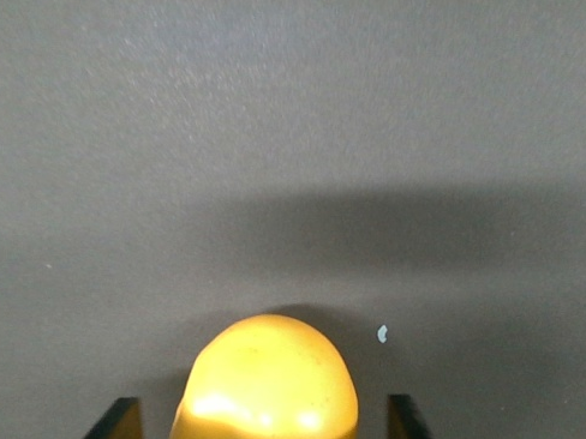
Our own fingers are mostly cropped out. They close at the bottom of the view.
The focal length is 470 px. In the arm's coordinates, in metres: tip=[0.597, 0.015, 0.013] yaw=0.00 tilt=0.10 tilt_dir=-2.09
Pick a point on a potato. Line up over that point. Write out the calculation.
Potato: at (264, 424)
Going straight down, the gripper lands at: (266, 430)
Offset right in the picture ≈ 0.004 m
Offset up in the picture ≈ 0.019 m
Picture right, in the arm's axes = (cos(yaw), sin(yaw)) = (cos(0.00), sin(0.00)) = (1.000, 0.000)
Picture up, in the arm's axes = (-sin(yaw), cos(yaw)) = (0.000, 1.000)
Move = offset right * picture right + offset up * picture up = 0.004 * (1.000, 0.000) + 0.019 * (0.000, 1.000) = (0.004, 0.019) m
Target = tip + move = (0.597, 0.015) + (0.004, 0.019) = (0.601, 0.034) m
Length of the move = sqrt(0.004^2 + 0.019^2) = 0.019 m
Already lined up (within 0.02 m)? 0.019 < 0.02, so yes
